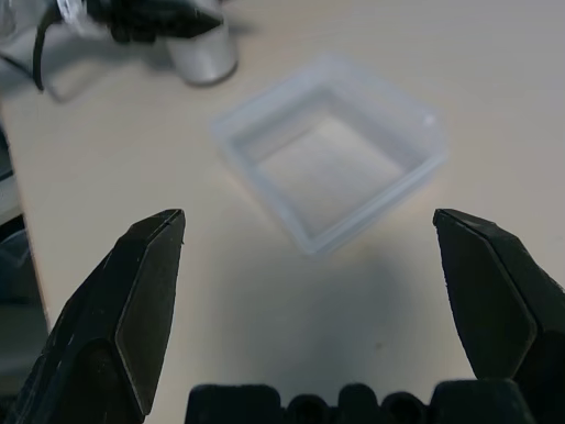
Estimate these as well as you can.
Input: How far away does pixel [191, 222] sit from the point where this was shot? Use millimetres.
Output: 280 millimetres.
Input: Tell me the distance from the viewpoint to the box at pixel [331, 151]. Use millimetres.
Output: 303 millimetres.
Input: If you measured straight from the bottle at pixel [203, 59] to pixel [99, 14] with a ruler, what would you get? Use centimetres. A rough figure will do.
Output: 8 centimetres.
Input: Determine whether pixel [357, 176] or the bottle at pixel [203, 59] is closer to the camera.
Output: Pixel [357, 176].
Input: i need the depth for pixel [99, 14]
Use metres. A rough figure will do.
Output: 0.32 metres.
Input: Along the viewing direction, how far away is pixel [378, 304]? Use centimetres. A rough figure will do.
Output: 22 centimetres.
